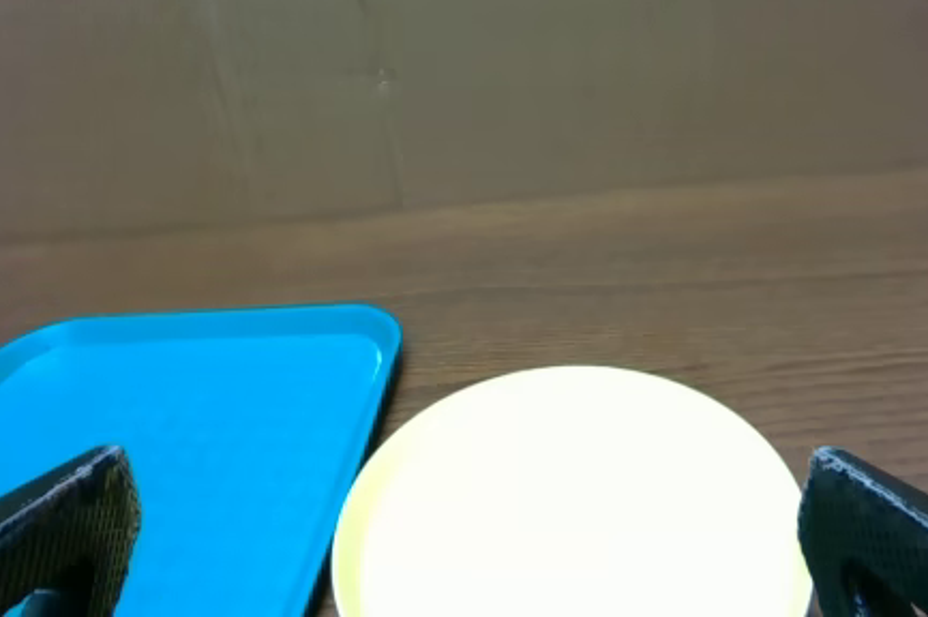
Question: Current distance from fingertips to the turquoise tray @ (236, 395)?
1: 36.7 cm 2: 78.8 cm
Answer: 1

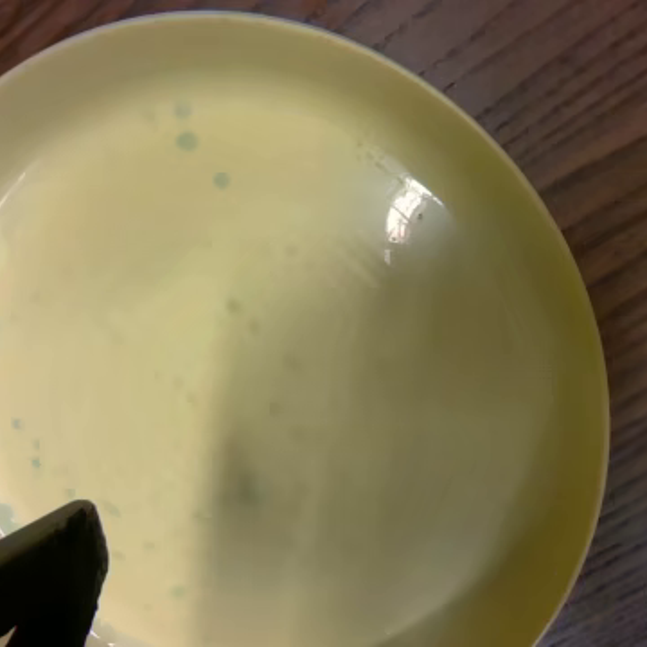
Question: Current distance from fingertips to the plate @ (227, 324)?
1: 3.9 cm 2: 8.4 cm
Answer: 2

